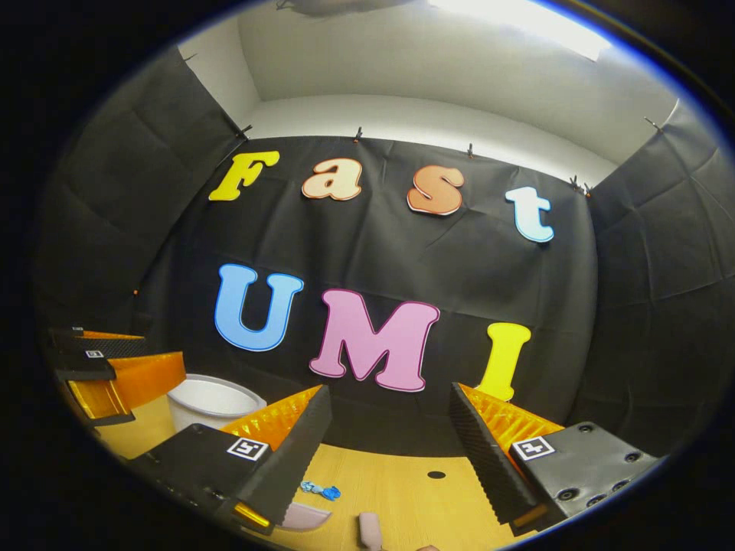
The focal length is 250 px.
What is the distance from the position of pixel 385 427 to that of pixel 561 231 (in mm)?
992

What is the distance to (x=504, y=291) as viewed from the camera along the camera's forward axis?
0.640 metres

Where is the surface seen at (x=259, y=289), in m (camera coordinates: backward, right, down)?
(-0.674, -0.322, 0.045)

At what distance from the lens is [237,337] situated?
63.7cm

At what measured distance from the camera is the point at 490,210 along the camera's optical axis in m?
0.745

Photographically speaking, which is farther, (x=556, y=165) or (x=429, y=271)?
(x=556, y=165)

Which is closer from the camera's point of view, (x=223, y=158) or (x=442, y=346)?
(x=442, y=346)

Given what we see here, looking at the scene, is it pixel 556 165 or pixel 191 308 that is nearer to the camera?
pixel 191 308

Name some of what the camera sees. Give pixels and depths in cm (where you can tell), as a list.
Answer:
- pale pinkish stub (370, 529)
- white bin (209, 402): 41.3 cm
- desk (389, 478)

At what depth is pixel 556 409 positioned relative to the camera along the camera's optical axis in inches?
19.76

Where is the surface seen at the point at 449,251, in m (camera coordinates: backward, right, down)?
(-0.687, 0.239, -0.082)

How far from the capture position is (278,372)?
612mm

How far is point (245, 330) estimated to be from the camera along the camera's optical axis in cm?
64.2

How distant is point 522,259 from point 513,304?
18.0cm

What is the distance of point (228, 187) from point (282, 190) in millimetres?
251

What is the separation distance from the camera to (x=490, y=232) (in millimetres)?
709

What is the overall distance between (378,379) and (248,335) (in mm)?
397

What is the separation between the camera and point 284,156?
2.863 feet
